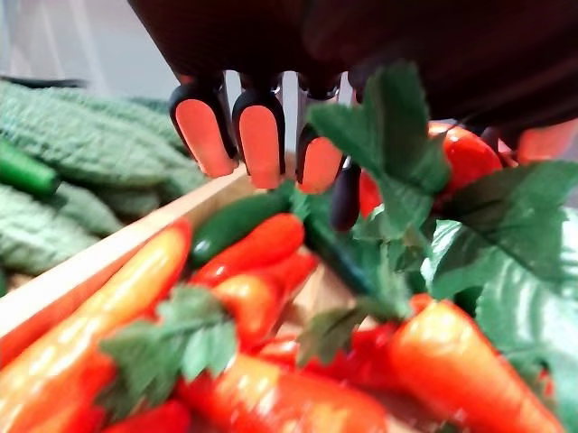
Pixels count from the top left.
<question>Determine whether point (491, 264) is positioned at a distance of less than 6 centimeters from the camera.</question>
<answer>no</answer>
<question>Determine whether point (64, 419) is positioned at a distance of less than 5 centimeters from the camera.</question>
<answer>no</answer>
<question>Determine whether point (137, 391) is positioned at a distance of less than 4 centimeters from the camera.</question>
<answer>no</answer>
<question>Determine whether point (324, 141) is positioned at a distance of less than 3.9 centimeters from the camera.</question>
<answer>no</answer>
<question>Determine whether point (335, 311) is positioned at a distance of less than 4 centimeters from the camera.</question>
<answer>no</answer>
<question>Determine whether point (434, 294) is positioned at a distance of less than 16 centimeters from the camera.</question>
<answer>yes</answer>
